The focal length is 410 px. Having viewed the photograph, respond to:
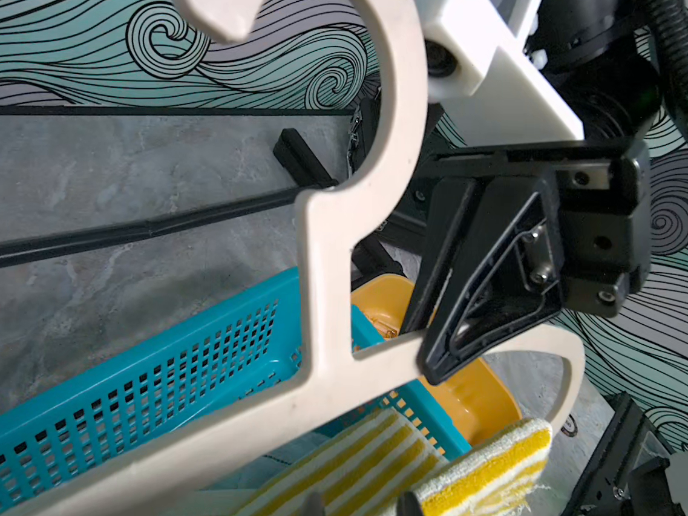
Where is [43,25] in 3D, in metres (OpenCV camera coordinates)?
(-0.340, -0.247, 0.490)

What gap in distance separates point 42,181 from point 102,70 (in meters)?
0.184

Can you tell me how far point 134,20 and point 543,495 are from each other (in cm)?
76.6

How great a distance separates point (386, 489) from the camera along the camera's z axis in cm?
28.1

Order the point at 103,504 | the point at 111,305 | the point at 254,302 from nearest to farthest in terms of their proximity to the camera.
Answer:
the point at 103,504 → the point at 254,302 → the point at 111,305

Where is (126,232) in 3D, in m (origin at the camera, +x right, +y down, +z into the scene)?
(-0.227, -0.024, 0.440)

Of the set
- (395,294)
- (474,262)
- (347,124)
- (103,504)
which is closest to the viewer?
(103,504)

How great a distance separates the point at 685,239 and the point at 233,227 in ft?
2.213

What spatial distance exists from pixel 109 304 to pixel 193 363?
13.4 centimetres

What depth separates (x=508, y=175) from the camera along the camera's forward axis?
16.6 cm

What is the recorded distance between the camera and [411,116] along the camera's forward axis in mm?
126

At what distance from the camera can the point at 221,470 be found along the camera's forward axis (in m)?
0.107

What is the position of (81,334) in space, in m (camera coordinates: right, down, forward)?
(-0.237, 0.066, 0.378)

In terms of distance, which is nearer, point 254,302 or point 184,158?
point 254,302

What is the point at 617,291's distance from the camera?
0.163 meters

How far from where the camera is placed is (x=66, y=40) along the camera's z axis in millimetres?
512

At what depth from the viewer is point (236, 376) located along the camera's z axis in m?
0.400

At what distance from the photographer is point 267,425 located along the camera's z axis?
113 mm

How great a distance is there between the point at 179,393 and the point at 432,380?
26.2 centimetres

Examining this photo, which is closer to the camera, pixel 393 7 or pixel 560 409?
pixel 393 7

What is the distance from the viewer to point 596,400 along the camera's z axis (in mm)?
654

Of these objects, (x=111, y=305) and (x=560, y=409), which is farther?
(x=111, y=305)

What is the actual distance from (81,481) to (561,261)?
181 mm
